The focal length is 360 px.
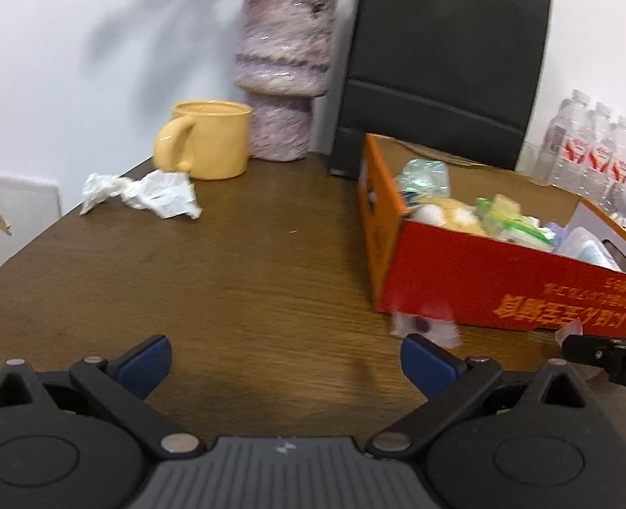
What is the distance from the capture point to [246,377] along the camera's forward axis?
0.588ft

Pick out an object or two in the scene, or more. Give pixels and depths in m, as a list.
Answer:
- black paper bag [444, 69]: 0.397 m
- yellow mug [212, 142]: 0.368 m

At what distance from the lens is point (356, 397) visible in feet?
0.588

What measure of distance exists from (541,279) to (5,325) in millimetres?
354

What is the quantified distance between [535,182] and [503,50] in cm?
17.7

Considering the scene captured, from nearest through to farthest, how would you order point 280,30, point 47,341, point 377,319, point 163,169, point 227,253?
1. point 47,341
2. point 377,319
3. point 227,253
4. point 163,169
5. point 280,30

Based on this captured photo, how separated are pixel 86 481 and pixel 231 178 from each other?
0.392m

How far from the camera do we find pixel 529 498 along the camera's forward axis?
0.040 metres

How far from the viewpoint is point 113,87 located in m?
0.543

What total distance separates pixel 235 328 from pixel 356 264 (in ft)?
0.398

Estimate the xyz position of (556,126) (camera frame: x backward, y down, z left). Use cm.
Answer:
(-48.8, -21.5, -42.1)

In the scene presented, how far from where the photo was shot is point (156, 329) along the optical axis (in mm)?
194

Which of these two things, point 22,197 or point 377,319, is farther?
point 22,197

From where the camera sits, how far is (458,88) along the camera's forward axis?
406 millimetres

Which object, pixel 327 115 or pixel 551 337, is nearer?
pixel 551 337

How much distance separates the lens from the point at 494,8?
34.5 cm

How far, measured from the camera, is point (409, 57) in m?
0.396

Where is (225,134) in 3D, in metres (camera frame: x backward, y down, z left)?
(-0.370, -0.131, 0.094)
